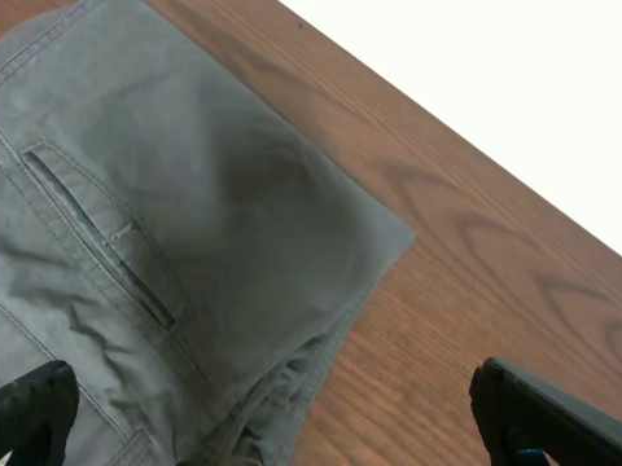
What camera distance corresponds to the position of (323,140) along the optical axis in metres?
0.394

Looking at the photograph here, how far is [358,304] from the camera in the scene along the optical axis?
322 millimetres

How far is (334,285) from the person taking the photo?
281mm

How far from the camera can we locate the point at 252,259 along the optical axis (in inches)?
10.56

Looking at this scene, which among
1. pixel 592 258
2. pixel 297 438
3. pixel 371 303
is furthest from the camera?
pixel 592 258

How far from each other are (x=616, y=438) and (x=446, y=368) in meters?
0.329

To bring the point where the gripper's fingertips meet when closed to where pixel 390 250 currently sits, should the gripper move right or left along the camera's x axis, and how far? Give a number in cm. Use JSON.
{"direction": "right", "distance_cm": 6.4}

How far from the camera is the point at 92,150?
0.787ft

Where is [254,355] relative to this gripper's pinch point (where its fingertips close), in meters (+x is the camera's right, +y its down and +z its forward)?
(-0.026, 0.040, 0.158)

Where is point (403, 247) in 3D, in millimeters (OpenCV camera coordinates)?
(66, 11, 310)

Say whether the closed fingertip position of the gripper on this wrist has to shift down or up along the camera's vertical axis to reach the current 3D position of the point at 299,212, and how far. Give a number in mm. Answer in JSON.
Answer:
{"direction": "up", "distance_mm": 48}

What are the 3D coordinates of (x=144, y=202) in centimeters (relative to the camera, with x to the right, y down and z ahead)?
(-10.3, -1.9, 25.3)

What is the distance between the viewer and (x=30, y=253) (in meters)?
0.210

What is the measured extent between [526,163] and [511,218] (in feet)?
0.190

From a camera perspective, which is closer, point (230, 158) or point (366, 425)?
point (230, 158)

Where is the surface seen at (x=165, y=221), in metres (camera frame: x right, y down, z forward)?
(-0.091, -0.007, 0.255)

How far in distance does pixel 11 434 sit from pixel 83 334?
0.533 ft

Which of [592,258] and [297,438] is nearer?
[297,438]

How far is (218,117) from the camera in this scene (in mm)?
289

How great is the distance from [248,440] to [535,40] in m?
0.365

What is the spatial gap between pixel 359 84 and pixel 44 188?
12.38 inches

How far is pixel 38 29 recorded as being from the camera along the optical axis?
24.6 cm

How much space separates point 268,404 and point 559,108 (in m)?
0.348

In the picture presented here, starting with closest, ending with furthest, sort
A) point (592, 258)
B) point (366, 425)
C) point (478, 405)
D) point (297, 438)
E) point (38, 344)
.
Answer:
1. point (478, 405)
2. point (38, 344)
3. point (297, 438)
4. point (366, 425)
5. point (592, 258)

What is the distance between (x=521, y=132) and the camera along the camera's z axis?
1.383 feet

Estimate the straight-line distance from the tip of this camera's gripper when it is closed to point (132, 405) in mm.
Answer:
159

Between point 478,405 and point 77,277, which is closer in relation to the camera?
point 478,405
